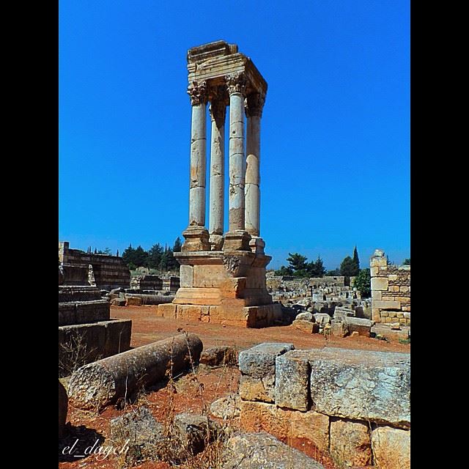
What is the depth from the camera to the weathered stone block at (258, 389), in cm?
379.5
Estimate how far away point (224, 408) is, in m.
4.03
